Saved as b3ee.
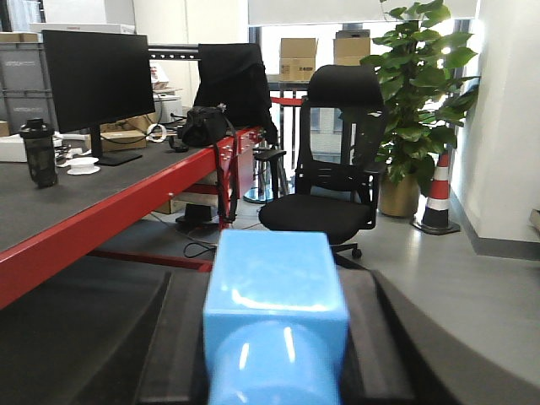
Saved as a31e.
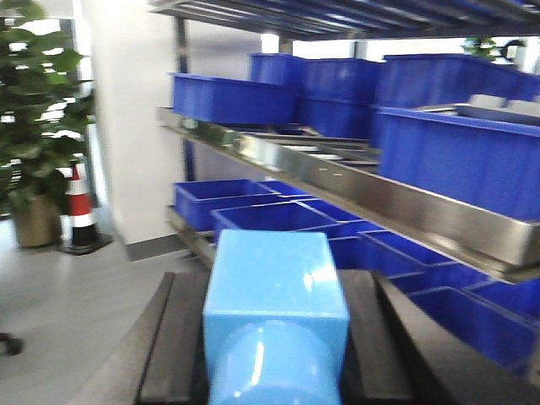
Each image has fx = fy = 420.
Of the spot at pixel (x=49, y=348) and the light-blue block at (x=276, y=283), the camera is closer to the light-blue block at (x=276, y=283).
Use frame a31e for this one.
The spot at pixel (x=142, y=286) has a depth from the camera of 236 centimeters.
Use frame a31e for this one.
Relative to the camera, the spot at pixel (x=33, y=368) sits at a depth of 178 centimeters.
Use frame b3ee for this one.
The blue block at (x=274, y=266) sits 9 centimeters from the camera.
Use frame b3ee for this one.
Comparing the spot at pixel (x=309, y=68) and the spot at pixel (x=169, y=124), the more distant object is the spot at pixel (x=309, y=68).
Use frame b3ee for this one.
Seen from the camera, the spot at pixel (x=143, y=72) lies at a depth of 173 centimeters.
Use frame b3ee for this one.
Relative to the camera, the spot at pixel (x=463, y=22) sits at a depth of 291 centimeters.
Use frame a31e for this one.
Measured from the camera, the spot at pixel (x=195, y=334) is 9 centimeters away.
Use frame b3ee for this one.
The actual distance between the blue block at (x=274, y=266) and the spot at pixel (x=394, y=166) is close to 275 centimeters.
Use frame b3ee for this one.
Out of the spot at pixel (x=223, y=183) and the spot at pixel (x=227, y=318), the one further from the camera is the spot at pixel (x=223, y=183).
